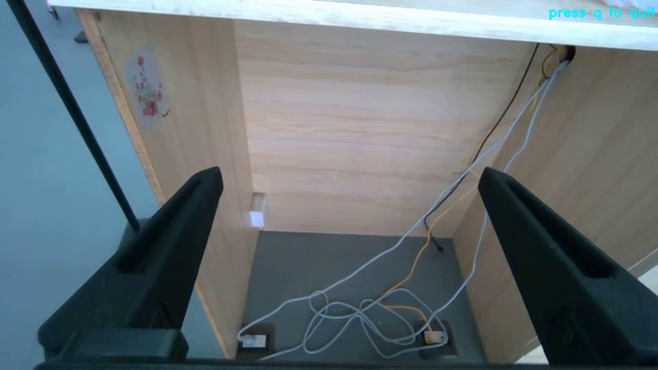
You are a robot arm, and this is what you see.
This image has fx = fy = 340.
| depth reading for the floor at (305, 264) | 119.1 cm |
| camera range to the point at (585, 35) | 29.2 cm |
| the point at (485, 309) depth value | 109.7 cm |
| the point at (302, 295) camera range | 112.6 cm |
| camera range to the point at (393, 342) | 107.3 cm |
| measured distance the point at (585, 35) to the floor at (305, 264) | 100.7 cm |
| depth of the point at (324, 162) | 105.1 cm |
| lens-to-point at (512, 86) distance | 88.1 cm |
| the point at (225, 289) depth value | 82.4 cm |
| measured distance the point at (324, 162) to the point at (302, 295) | 42.2 cm |
